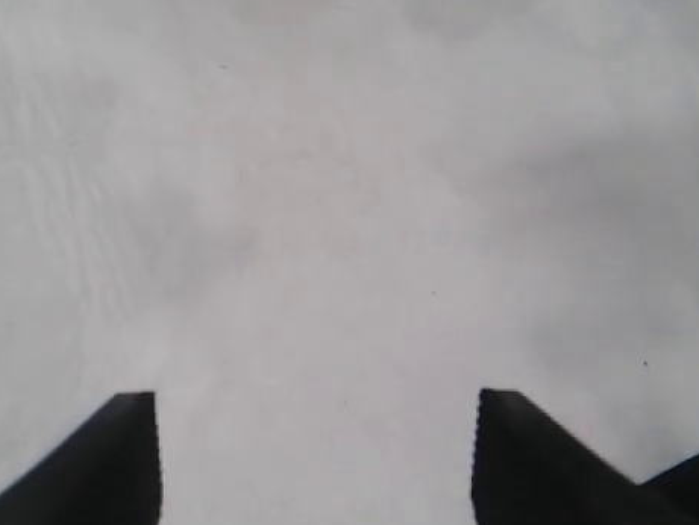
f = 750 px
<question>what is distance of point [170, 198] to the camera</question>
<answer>Point [170, 198] lies at roughly 16 inches from the camera.</answer>
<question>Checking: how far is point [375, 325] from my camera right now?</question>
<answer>The distance between the camera and point [375, 325] comes out to 18 inches.</answer>
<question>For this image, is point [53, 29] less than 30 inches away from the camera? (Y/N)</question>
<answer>Y</answer>
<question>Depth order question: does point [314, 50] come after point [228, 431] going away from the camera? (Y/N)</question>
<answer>Y</answer>
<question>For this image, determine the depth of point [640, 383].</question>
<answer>The estimated depth of point [640, 383] from the camera is 20 inches.</answer>
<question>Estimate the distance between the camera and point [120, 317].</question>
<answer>Point [120, 317] has a depth from the camera of 15 inches.</answer>
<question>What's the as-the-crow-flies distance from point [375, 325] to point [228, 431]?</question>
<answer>A straight line from point [375, 325] to point [228, 431] would be 4 inches long.</answer>
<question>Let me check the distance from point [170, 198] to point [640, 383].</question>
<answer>Measured point to point, point [170, 198] and point [640, 383] are 13 inches apart.</answer>
